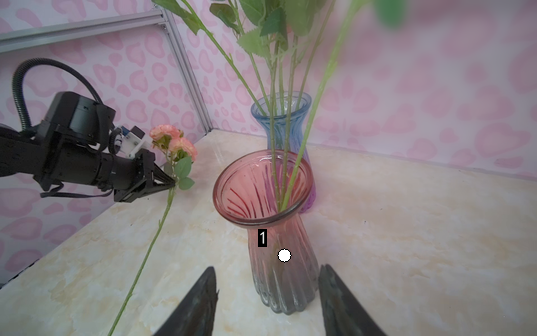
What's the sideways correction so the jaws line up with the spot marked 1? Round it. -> right by 0.02 m
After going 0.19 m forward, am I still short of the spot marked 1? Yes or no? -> no
